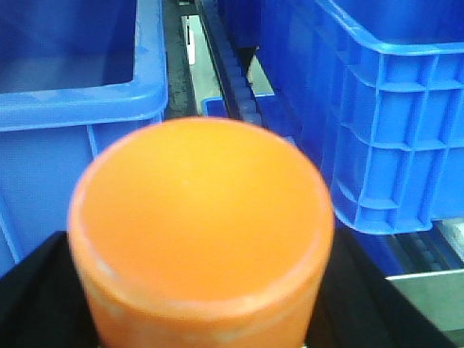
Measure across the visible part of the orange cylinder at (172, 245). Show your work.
Physical size: about 4.4 cm
Endpoints: (69, 245), (332, 245)
Size in the image = 332 - 69 = 263 px
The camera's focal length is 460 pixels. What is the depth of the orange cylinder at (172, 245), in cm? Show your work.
Distance from the camera = focal length * physical size / size in the image = 460 * 4.4 / 263 = 7.7 cm
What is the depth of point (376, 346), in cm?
6.9
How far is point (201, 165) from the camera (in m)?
0.087
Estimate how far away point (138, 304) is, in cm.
6.8
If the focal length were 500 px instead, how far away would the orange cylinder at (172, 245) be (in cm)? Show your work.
Distance from the camera = focal length * physical size / size in the image = 500 * 4.4 / 263 = 8.4 cm
